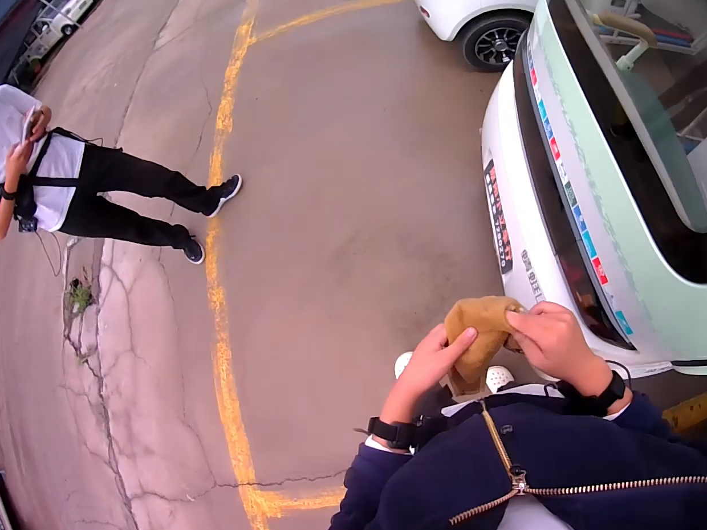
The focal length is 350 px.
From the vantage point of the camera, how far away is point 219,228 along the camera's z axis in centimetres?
175.5

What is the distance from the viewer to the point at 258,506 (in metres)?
1.37

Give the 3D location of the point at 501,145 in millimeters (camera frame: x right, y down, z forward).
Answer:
(362, -317, 806)

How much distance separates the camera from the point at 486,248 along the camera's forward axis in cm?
150.2

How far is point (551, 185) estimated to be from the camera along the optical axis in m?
0.60

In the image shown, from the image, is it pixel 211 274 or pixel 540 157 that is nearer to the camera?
pixel 540 157

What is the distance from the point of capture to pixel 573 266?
1.869 ft

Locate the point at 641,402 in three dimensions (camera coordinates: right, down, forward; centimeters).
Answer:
(34.7, 16.4, 29.6)

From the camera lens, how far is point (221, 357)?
1587 millimetres

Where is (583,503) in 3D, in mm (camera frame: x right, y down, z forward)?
(119, 129, 126)

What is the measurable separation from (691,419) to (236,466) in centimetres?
222.6

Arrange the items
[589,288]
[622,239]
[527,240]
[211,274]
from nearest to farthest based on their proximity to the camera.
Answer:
[622,239]
[589,288]
[527,240]
[211,274]

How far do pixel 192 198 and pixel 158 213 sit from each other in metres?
0.48

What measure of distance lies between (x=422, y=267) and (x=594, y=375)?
1.10 m

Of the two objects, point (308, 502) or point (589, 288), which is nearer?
point (589, 288)

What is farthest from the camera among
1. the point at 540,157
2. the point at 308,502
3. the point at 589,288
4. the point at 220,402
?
the point at 220,402

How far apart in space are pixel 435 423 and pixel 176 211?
197.6 cm

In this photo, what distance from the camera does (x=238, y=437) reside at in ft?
4.91

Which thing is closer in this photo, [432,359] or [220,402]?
[432,359]

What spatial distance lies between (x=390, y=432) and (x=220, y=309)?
4.596 feet

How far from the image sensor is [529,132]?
65.7 centimetres

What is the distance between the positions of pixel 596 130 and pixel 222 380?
5.600ft

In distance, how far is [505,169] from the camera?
78.6 cm
